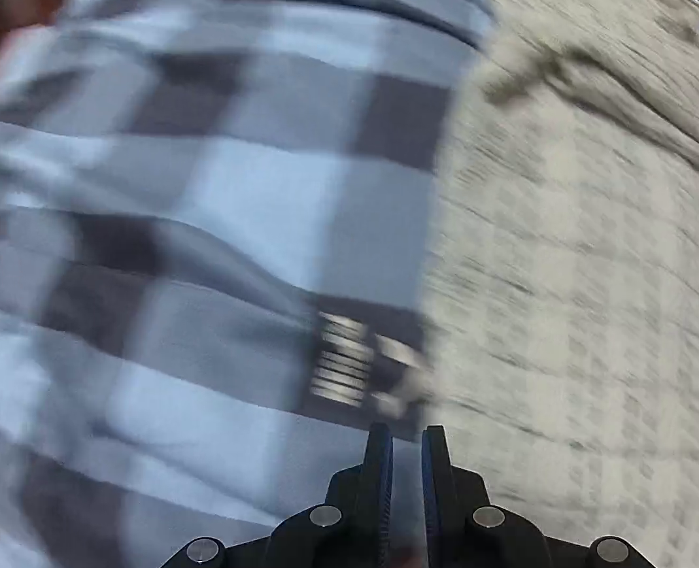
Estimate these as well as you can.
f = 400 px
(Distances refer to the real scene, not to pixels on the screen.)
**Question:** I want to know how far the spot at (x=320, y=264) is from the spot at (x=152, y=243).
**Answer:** approx. 3 inches

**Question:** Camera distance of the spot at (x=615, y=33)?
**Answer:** approx. 10 inches

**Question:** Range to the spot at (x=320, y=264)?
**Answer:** approx. 8 inches

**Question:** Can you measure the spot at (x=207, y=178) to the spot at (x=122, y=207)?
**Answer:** approx. 2 inches

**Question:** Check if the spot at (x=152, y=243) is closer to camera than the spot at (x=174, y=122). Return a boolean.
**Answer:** true

